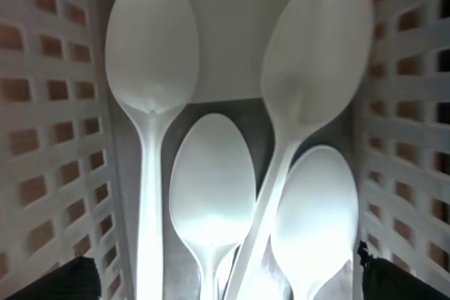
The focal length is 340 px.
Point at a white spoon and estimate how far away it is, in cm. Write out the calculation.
Pixel: (312, 240)
Edges: (271, 237), (351, 253)
Span in pixels = sqrt((351 - 271)**2 + (253 - 237)**2) = 82 px
Physical span ~ 3.8 cm
Depth = focal length * physical span / span in pixels = 340 * 3.8 / 82 = 15.8 cm
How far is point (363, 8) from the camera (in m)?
0.133
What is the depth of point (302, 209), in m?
0.150
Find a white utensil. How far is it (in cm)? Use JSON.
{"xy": [151, 56], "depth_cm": 13.6}
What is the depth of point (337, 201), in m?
0.149
